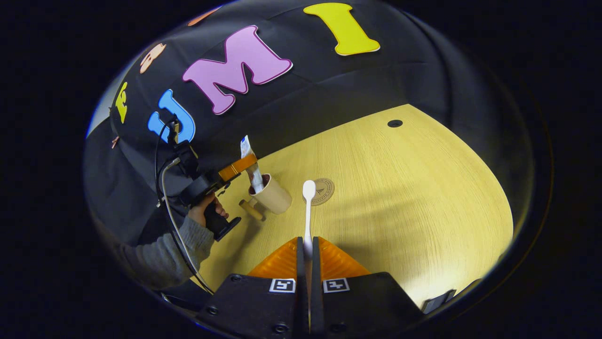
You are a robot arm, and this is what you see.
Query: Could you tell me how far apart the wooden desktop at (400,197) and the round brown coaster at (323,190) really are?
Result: Around 18.7 cm, point to point.
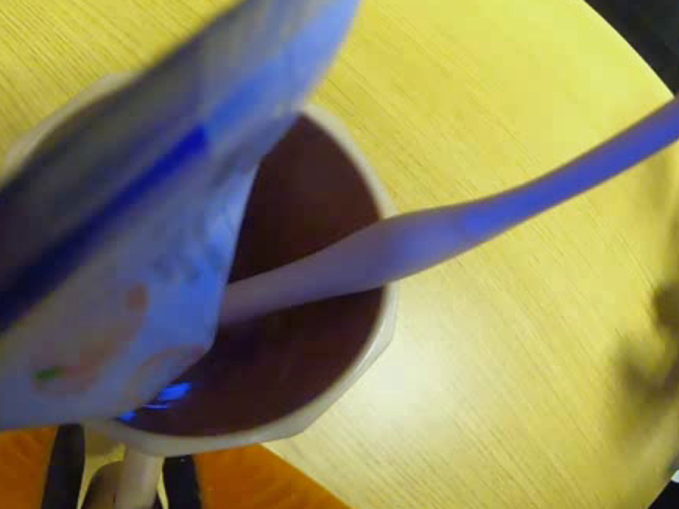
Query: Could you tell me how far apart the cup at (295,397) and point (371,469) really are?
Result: Around 15.6 cm, point to point.
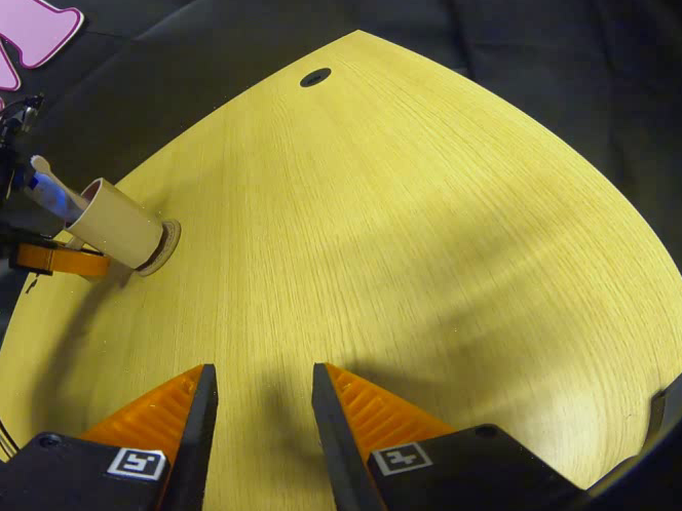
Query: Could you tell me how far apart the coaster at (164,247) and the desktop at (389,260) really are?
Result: Around 26.1 cm, point to point.
